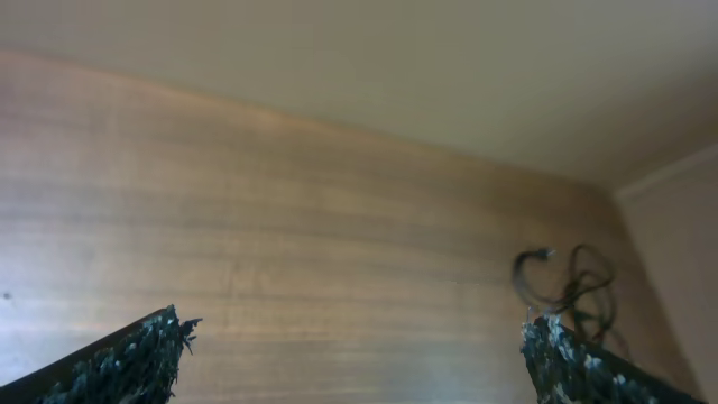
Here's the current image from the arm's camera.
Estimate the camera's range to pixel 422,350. 0.542 m or so.
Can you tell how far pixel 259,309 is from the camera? 0.478 m.
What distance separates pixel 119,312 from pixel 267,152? Close to 0.303 m.
